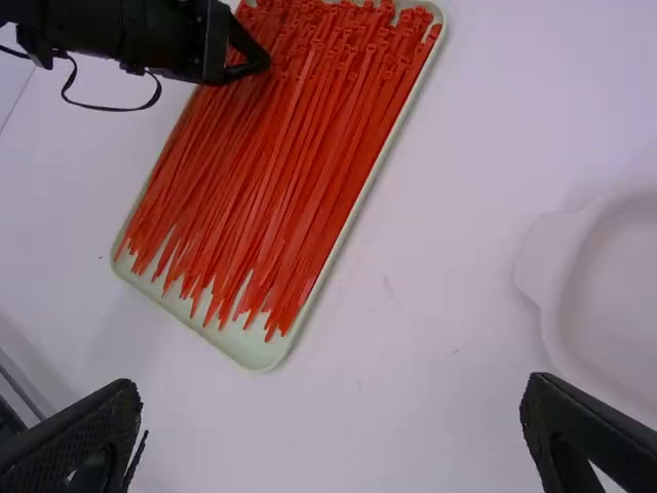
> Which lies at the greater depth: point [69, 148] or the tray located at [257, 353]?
Probably point [69, 148].
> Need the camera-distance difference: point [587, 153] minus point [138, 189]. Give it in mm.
My estimate is -188mm.
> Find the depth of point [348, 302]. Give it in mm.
Close to 338mm.
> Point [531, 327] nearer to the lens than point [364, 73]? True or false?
true
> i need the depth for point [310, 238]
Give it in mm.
360mm from the camera.
